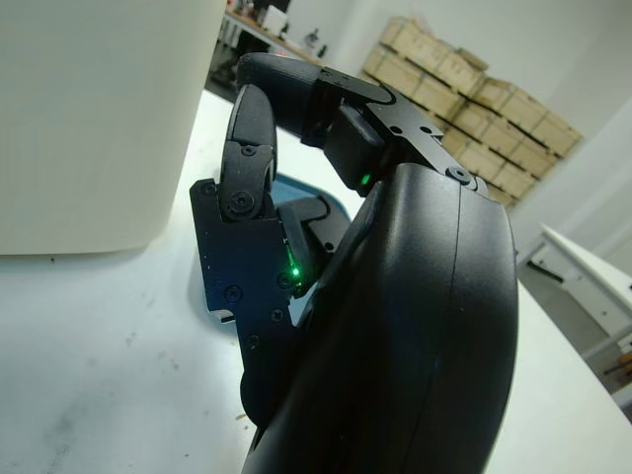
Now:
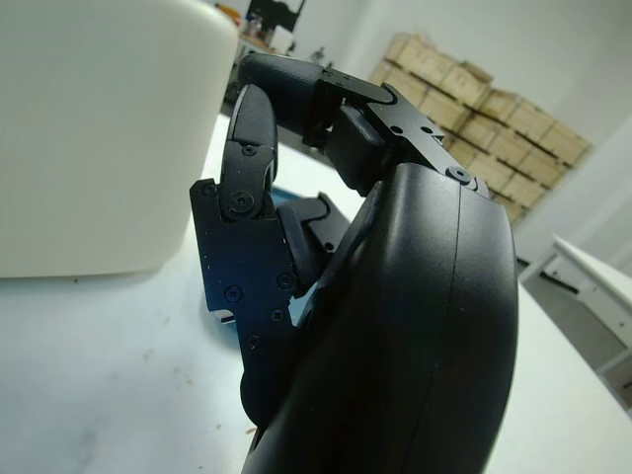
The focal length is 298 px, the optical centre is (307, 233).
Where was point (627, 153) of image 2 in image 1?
[617, 145]
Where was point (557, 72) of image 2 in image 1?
[551, 62]
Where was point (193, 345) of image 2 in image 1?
[179, 328]
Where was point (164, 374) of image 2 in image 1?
[148, 358]
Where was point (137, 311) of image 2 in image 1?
[119, 292]
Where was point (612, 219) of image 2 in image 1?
[599, 210]
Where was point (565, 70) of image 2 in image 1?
[559, 60]
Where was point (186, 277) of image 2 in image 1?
[172, 258]
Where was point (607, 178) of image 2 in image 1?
[596, 169]
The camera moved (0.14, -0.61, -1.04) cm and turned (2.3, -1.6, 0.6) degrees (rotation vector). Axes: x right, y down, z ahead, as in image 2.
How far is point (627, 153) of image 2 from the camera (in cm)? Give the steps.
Match in image 1: (617, 145)
Lens distortion: too large to triangulate
Depth ≈ 254.8 cm
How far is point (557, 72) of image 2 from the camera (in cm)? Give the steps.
Match in image 1: (551, 62)
Lens distortion: small
With the camera's turn undone = (551, 62) rotated by (-2.3, 1.6, -0.6) degrees = (558, 71)
Disparity in x = 558 - 557 = 1 px, too small to triangulate
Depth ≈ 273.0 cm
